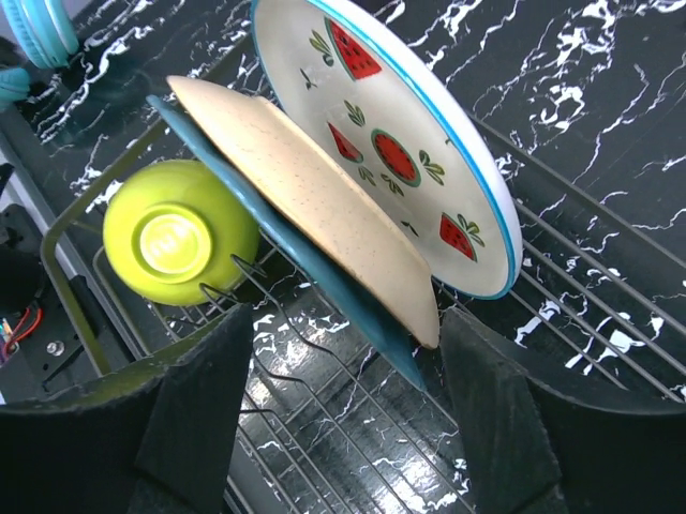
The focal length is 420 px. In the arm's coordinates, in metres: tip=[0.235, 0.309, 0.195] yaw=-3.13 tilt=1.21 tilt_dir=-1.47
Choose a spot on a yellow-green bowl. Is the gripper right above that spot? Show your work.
Yellow-green bowl: pixel (175, 227)
Where the gripper would land: (406, 361)
Gap right in the picture ~ -0.126 m
Gap up in the picture ~ 0.076 m
Picture right, in the arm's axes = (cos(yaw), sin(yaw)) = (cos(-3.13), sin(-3.13)) = (-1.000, -0.012)
Picture up, in the arm's axes = (-sin(yaw), cos(yaw)) = (0.012, -1.000)
Move = gap right * picture right + gap up * picture up = -0.126 * (-1.000, -0.012) + 0.076 * (0.012, -1.000) = (0.127, -0.074) m
Target = tip + move = (0.235, 0.309) + (0.127, -0.074) = (0.362, 0.235) m
Length of the move = sqrt(0.127**2 + (-0.074)**2) = 0.147 m
Lined up (within 0.02 m)? 0.147 >= 0.02, so no
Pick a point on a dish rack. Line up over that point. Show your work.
Dish rack: pixel (341, 438)
Where the gripper would land: (406, 361)
Gap right in the picture ~ -0.052 m
Gap up in the picture ~ -0.054 m
Picture right, in the arm's axes = (cos(yaw), sin(yaw)) = (cos(-3.13), sin(-3.13)) = (-1.000, -0.012)
Picture up, in the arm's axes = (-sin(yaw), cos(yaw)) = (0.012, -1.000)
Move = gap right * picture right + gap up * picture up = -0.052 * (-1.000, -0.012) + (-0.054) * (0.012, -1.000) = (0.051, 0.055) m
Target = tip + move = (0.235, 0.309) + (0.051, 0.055) = (0.286, 0.364) m
Length of the move = sqrt(0.051**2 + 0.055**2) = 0.075 m
Lined up before the move (within 0.02 m)? 0.075 >= 0.02, so no
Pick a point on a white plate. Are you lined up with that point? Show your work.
White plate: pixel (346, 79)
Where the gripper would land: (406, 361)
Gap right in the picture ~ -0.004 m
Gap up in the picture ~ 0.125 m
Picture right, in the arm's axes = (cos(yaw), sin(yaw)) = (cos(-3.13), sin(-3.13)) = (-1.000, -0.012)
Picture up, in the arm's axes = (-sin(yaw), cos(yaw)) = (0.012, -1.000)
Move = gap right * picture right + gap up * picture up = -0.004 * (-1.000, -0.012) + 0.125 * (0.012, -1.000) = (0.005, -0.125) m
Target = tip + move = (0.235, 0.309) + (0.005, -0.125) = (0.240, 0.184) m
Length of the move = sqrt(0.005**2 + (-0.125)**2) = 0.125 m
Lined up (within 0.02 m)? 0.125 >= 0.02, so no
